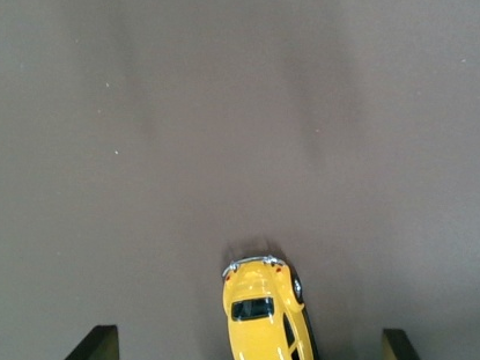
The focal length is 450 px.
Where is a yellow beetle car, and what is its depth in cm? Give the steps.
Location: (272, 340)
Endpoints: (233, 350), (310, 330)
Span in pixels = sqrt((310 - 233)^2 + (350 - 330)^2) = 80 px
Real span: about 4.9 cm
Depth = focal length * real span / span in pixels = 450 * 4.9 / 80 = 27.6 cm
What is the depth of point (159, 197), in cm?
28.5
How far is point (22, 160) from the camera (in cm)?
30.1
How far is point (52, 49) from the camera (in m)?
0.279
